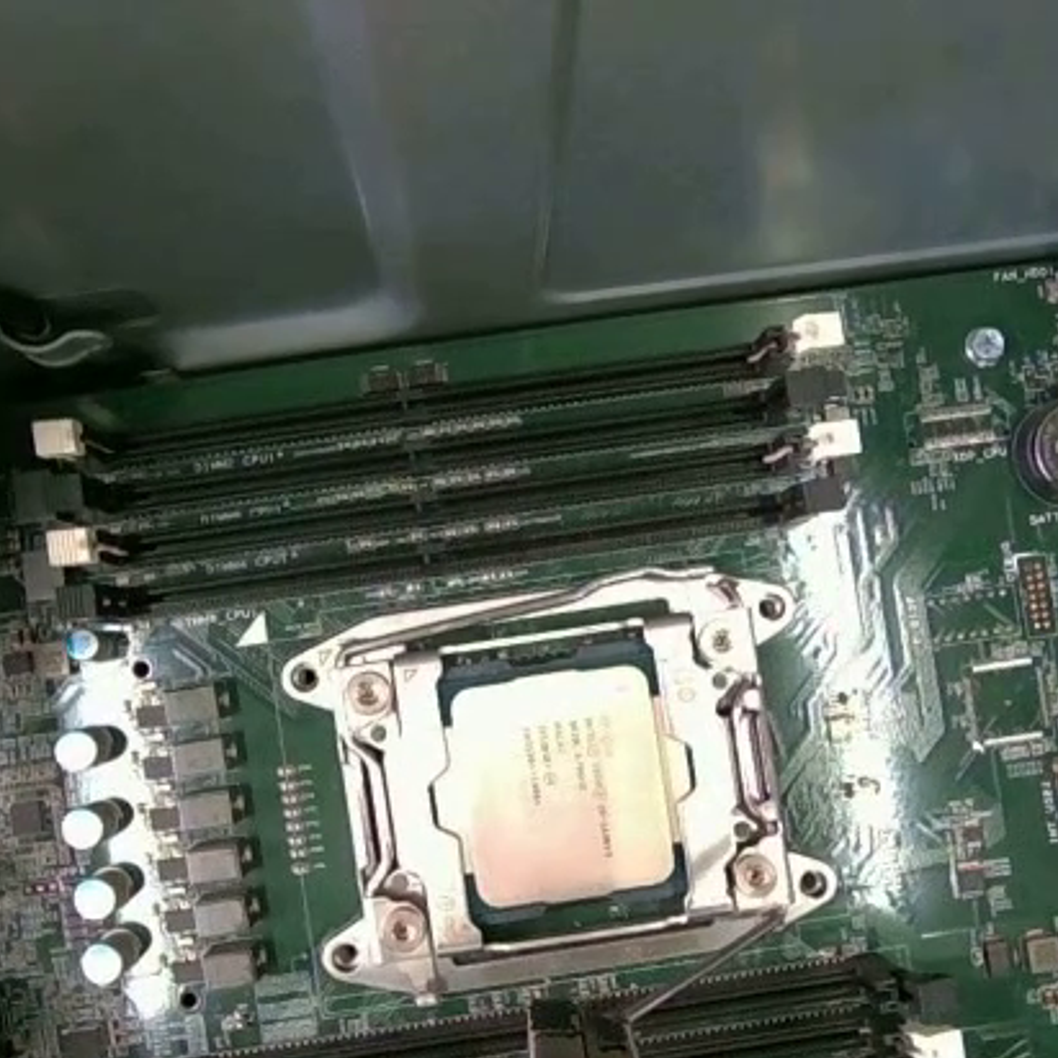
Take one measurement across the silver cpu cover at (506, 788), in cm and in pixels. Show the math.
Actual span: about 8.3 cm
Edge pixels: (351, 814), (773, 746)
Span in pixels = sqrt((773 - 351)^2 + (814 - 746)^2) = 427 px
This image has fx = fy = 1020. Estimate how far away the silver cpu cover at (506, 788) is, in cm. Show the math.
Distance from the camera = focal length * actual span / span in pixels = 1020 * 8.3 / 427 = 19.8 cm
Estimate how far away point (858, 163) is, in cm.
15.7
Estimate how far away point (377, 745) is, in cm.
19.9
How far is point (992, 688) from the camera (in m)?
0.21
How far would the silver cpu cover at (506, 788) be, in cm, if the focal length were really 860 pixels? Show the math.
Distance from the camera = focal length * actual span / span in pixels = 860 * 8.3 / 427 = 16.7 cm
